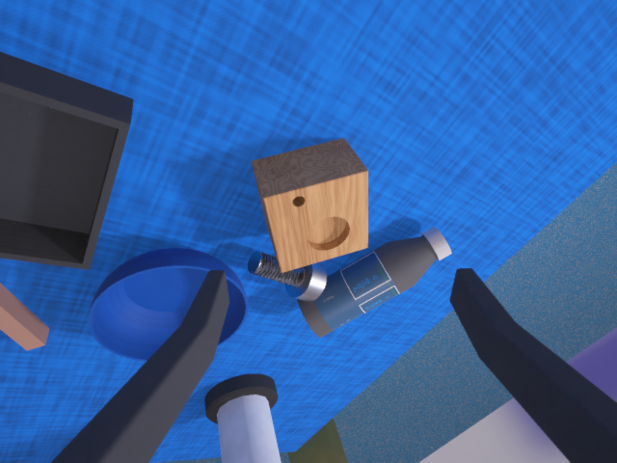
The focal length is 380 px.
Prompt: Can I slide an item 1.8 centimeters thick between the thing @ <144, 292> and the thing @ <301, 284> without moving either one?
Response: nope

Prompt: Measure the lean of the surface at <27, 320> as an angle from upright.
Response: 0 degrees

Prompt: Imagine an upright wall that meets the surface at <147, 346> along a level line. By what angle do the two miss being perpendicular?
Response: 78 degrees

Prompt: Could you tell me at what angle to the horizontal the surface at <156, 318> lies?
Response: 43 degrees

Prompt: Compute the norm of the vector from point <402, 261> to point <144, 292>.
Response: 22.4 centimeters

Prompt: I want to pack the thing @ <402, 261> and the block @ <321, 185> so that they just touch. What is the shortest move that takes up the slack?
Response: 4.8 centimeters

